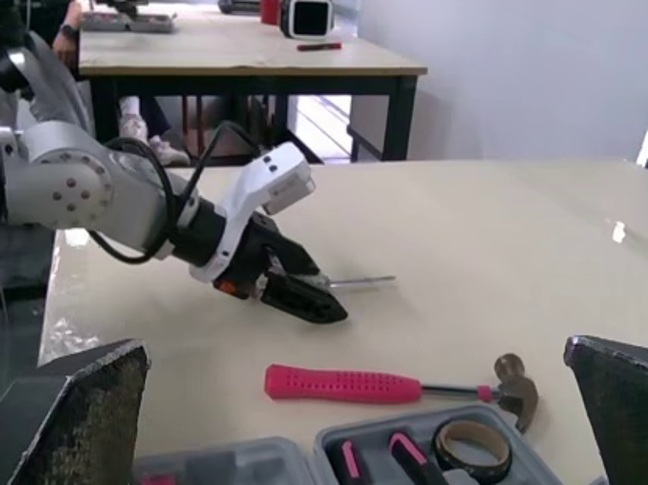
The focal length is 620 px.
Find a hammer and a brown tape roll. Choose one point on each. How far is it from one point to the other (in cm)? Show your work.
Hammer: at (288, 382), depth ~ 38.7 cm
Brown tape roll: at (467, 431), depth ~ 35.4 cm
Difference across the image ~ 10.7 cm
Depth difference = 38.7 - 35.4 = 3.3 cm
Total distance = sqrt(difference across the image**2 + depth difference**2) = sqrt(10.7**2 + 3.3**2) = 11.2 cm
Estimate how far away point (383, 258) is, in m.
0.564
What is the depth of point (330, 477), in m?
0.313
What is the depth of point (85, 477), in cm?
7.3
